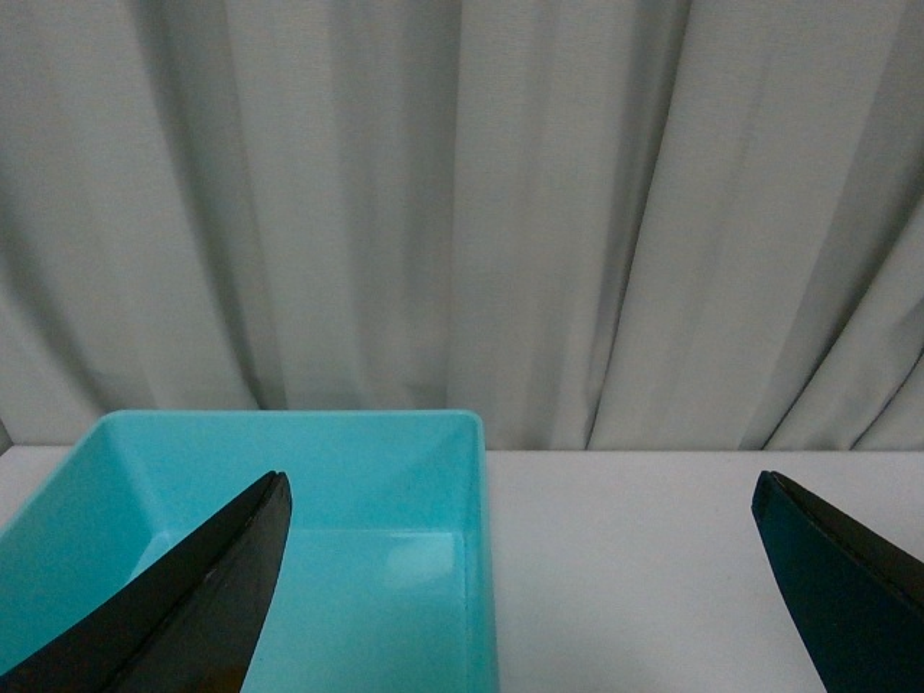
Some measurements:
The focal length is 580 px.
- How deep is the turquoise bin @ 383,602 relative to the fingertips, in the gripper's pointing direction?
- To be level with the turquoise bin @ 383,602, the gripper must still advance 0.164 meters.
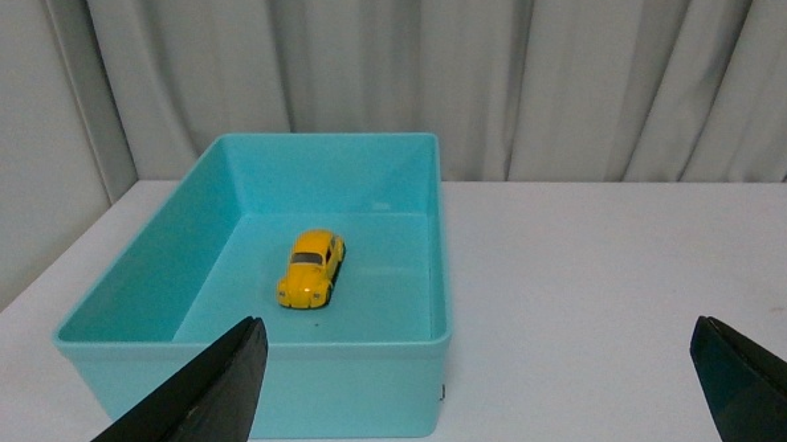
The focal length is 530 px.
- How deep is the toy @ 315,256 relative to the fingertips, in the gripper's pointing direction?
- To be level with the toy @ 315,256, the gripper must still advance 0.313 meters.
